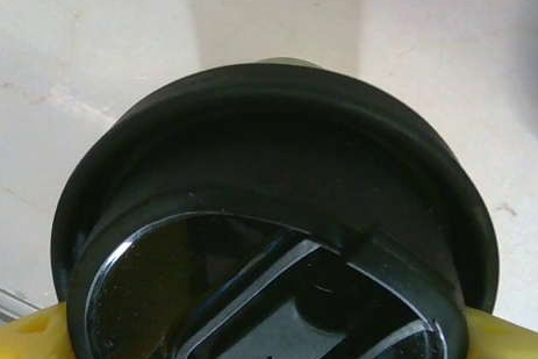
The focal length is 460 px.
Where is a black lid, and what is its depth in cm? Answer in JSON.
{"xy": [275, 243], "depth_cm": 7.5}
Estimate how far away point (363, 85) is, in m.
0.087
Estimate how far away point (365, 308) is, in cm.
7.9
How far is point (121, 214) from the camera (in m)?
0.075
